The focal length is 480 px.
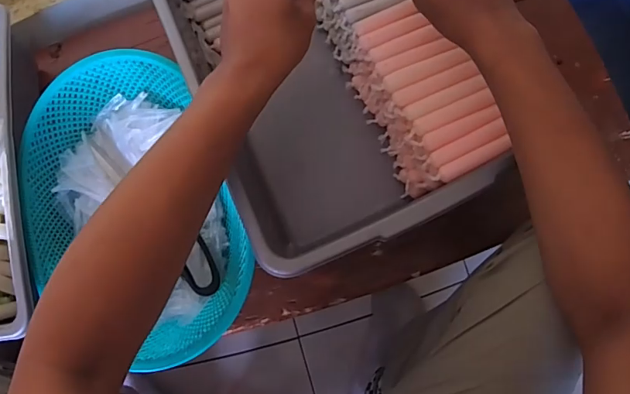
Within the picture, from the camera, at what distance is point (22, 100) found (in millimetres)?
543

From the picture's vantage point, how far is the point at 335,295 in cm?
49.3

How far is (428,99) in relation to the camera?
1.413 feet

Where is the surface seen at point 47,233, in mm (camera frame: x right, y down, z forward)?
(-272, 43, 432)

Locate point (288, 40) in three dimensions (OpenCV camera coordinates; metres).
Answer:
(-0.018, -0.121, 0.355)

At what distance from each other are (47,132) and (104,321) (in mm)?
278

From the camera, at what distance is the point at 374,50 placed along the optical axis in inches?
17.68

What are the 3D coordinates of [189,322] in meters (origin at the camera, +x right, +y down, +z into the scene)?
(-0.117, 0.122, 0.432)

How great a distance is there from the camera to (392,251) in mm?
503

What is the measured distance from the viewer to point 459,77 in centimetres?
42.2

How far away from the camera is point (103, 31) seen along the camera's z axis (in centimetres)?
57.5

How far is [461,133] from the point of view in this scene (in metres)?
0.416

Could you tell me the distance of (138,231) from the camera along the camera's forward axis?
0.286m

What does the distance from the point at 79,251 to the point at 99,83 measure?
10.04 inches
